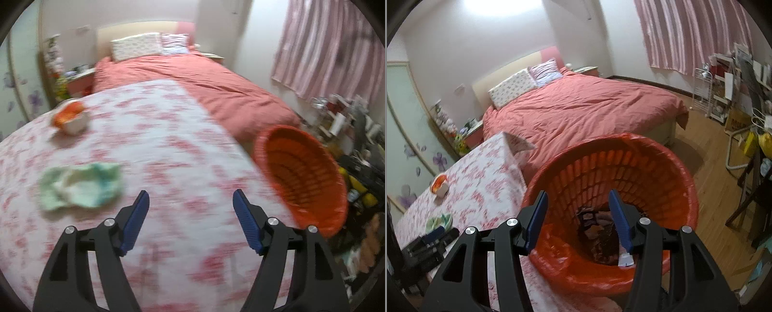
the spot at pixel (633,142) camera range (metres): 0.268
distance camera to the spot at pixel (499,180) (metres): 0.281
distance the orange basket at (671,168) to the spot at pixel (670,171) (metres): 0.007
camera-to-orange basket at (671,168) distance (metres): 0.208
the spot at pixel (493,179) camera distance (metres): 0.291
